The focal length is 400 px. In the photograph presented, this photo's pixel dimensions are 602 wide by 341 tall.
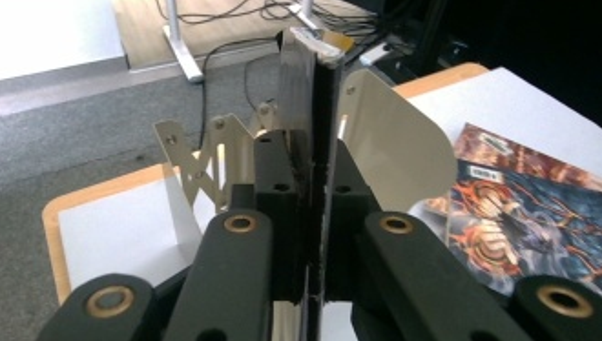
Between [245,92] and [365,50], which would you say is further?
[365,50]

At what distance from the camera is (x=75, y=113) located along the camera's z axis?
1.505m

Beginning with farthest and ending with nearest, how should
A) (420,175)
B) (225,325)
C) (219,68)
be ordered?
(219,68), (420,175), (225,325)

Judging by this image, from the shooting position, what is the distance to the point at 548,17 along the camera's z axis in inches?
57.15

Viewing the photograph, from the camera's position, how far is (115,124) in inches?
58.49

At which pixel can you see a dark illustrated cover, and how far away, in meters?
(542,216), 0.474 meters

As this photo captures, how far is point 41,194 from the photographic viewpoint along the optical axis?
4.003 ft

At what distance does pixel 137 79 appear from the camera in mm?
1695

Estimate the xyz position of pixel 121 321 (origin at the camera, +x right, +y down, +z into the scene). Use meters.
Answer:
(-0.025, 0.021, 0.054)

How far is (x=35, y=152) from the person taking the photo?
1.339 metres

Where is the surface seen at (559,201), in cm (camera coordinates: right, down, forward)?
(30.4, 3.7, 49.2)

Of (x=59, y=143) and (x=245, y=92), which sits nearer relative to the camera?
(x=59, y=143)

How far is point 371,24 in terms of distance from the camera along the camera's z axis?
88.51 inches

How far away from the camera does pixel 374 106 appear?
0.404 m

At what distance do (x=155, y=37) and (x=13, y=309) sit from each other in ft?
4.722

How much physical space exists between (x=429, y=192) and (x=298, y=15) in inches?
82.30

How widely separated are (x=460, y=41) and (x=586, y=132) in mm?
1335

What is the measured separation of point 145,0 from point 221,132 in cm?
226.1
